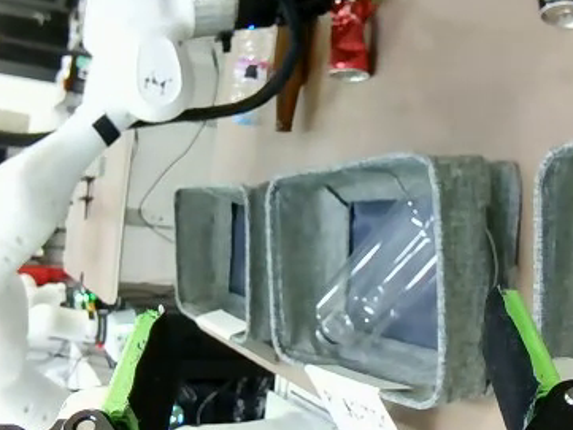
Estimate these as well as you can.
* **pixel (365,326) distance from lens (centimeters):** 61.3
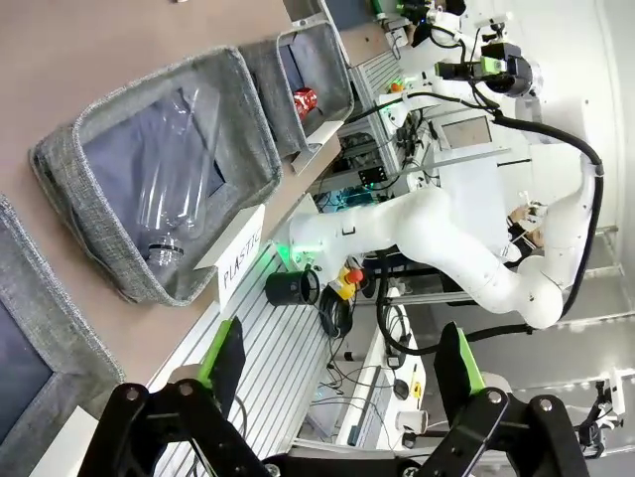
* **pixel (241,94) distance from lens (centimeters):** 47.2
